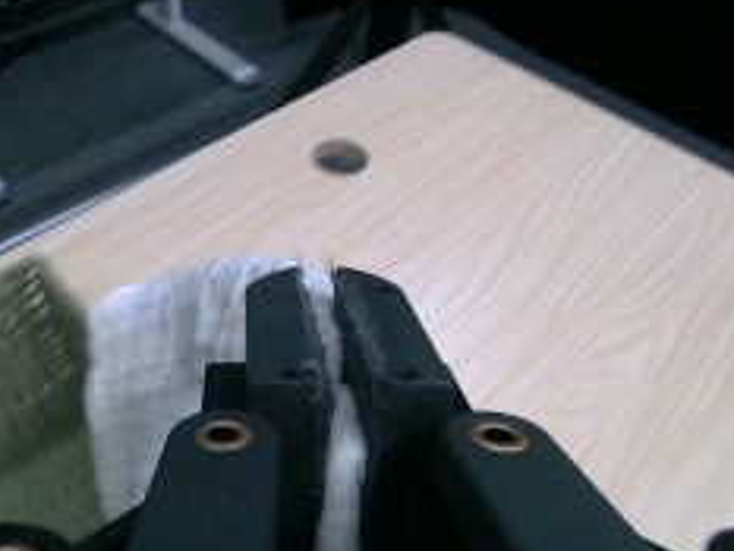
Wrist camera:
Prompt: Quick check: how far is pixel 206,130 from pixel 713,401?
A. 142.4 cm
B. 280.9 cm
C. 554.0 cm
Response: A

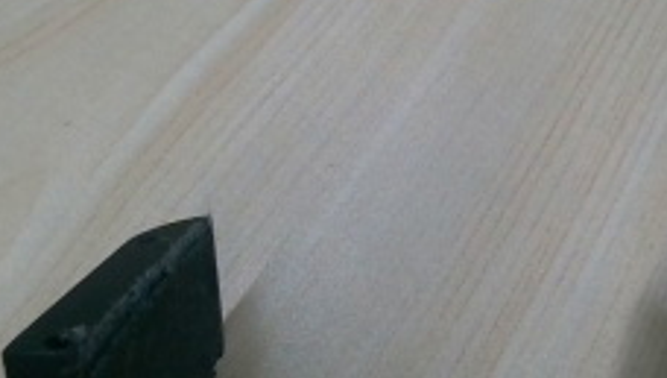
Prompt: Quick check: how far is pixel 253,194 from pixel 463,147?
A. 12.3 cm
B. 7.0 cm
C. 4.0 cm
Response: C

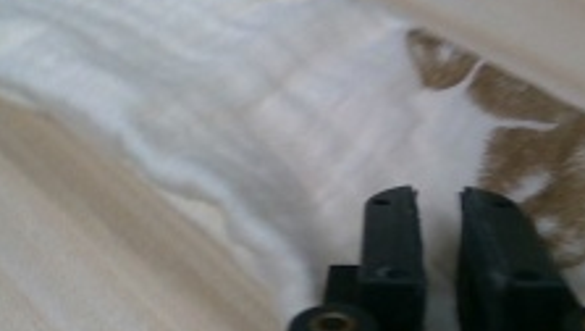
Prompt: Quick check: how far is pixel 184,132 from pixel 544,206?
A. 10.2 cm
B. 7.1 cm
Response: B

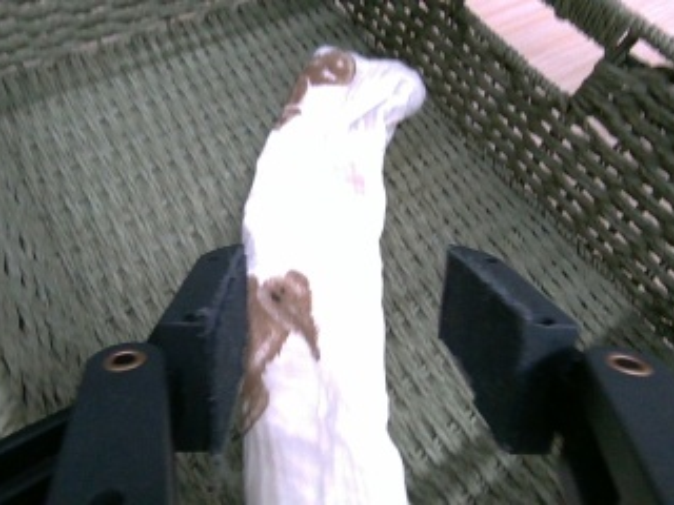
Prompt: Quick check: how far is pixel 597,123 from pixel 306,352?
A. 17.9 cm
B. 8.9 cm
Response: A

